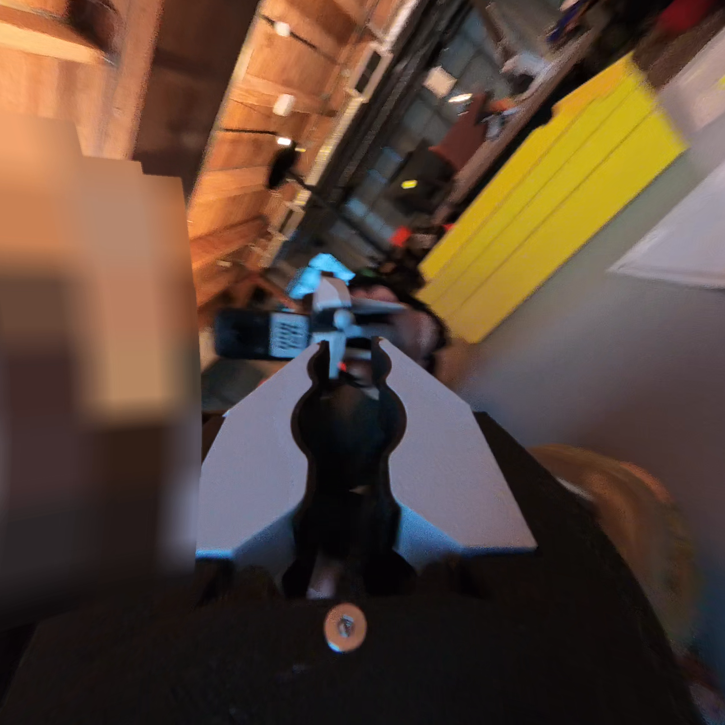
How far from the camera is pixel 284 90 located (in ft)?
15.868

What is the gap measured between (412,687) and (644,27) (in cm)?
644.0

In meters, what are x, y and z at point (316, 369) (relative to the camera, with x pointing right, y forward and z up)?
(-0.015, 0.119, -0.003)

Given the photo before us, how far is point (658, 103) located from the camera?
503mm

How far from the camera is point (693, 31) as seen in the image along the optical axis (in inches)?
119.71

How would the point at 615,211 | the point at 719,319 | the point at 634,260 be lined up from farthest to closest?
the point at 615,211, the point at 634,260, the point at 719,319

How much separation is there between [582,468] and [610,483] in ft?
0.048

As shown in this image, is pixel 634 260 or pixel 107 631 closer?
pixel 107 631

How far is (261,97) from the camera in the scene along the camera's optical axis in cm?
448.5

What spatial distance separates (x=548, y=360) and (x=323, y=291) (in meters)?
0.211

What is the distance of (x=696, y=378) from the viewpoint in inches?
7.49

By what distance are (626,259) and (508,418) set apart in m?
0.168

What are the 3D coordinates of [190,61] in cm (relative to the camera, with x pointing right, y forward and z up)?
(-135.6, 289.4, 235.4)

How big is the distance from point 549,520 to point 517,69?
2.273m

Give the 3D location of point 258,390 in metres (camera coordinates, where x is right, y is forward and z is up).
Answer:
(-0.030, 0.103, -0.008)

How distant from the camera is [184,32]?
8.854ft

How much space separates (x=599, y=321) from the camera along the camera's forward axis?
0.290m

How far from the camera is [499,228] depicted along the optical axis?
40.0 cm

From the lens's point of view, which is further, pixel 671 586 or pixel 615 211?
pixel 615 211

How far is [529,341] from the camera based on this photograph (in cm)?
36.3

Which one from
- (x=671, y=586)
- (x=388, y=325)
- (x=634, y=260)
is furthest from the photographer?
(x=634, y=260)

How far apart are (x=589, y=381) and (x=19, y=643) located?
17.59 inches
